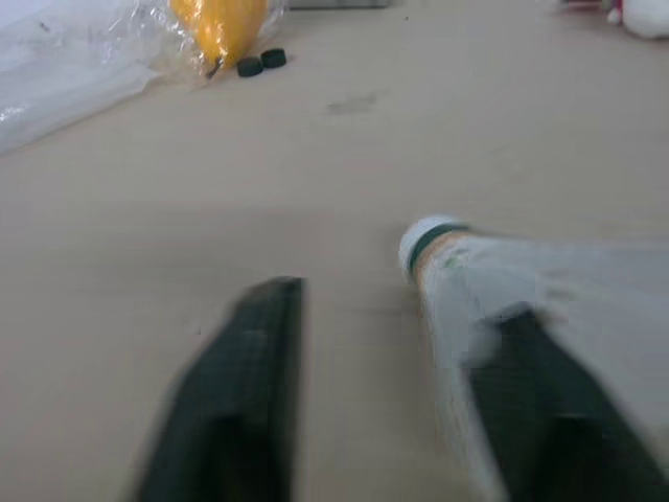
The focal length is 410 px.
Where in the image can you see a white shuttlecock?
(492,282)

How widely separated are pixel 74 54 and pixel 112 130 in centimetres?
12.5

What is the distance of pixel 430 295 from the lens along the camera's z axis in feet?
0.38

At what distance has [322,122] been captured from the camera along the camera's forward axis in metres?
0.25

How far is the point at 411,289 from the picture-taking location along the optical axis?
139 millimetres

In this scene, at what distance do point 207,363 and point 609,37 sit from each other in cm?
33.1

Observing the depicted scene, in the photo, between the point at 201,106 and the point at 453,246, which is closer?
the point at 453,246

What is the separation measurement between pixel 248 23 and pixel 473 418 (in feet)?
1.10

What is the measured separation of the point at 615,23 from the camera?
0.918ft

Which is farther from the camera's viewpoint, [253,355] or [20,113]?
[20,113]

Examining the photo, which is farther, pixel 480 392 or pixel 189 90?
pixel 189 90

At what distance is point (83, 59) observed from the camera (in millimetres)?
346

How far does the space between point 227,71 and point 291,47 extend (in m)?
0.06

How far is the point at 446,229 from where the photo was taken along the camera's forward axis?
131mm

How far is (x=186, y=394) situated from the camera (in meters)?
0.06

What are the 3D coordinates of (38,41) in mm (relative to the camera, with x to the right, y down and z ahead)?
(-277, -195, 378)

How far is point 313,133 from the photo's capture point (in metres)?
0.24

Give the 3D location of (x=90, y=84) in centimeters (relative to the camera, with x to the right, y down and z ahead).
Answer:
(-19.4, -13.2, 32.1)
